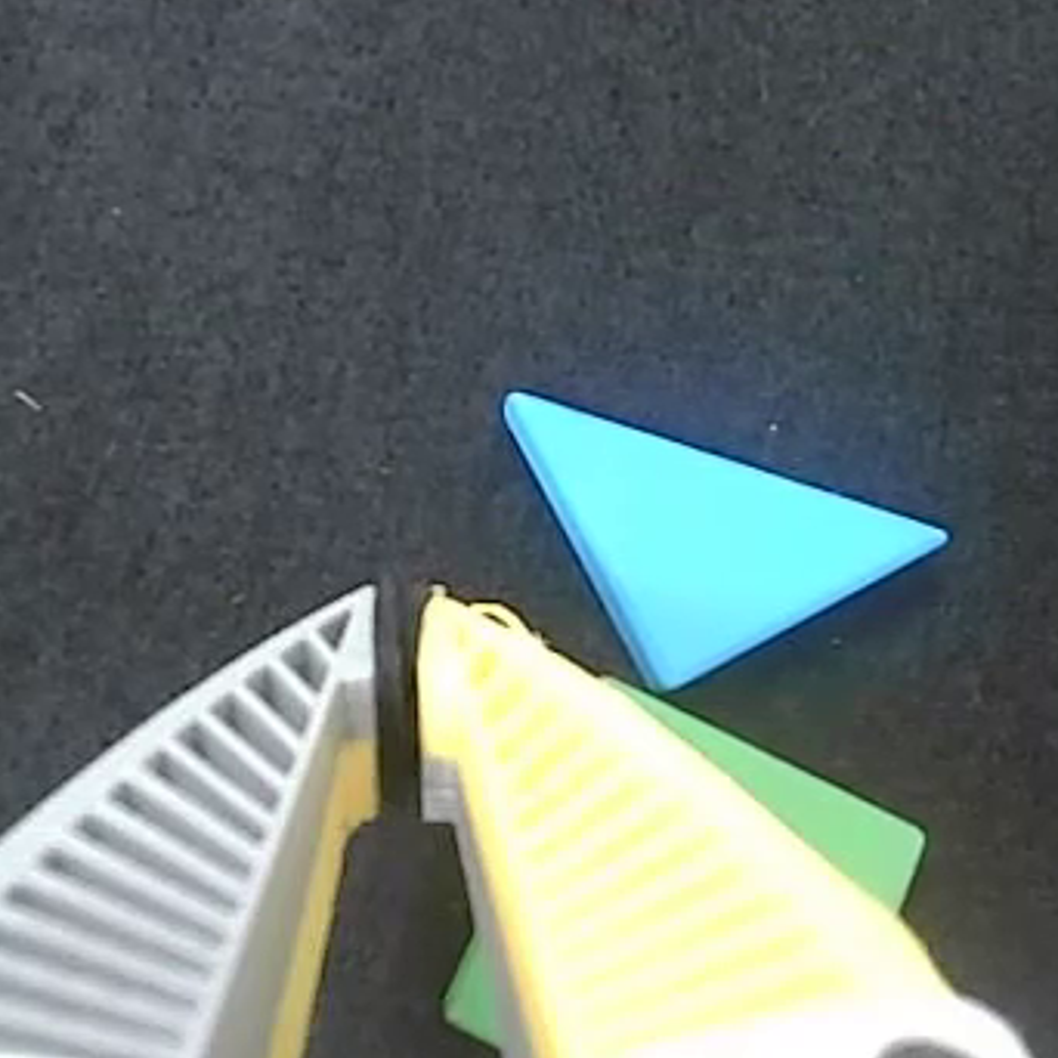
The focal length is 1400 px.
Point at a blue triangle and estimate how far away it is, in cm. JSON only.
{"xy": [709, 552], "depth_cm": 14.0}
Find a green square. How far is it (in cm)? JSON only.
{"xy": [861, 839], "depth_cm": 13.5}
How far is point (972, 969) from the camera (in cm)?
13.8
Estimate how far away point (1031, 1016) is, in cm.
13.7
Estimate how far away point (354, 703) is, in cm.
11.8
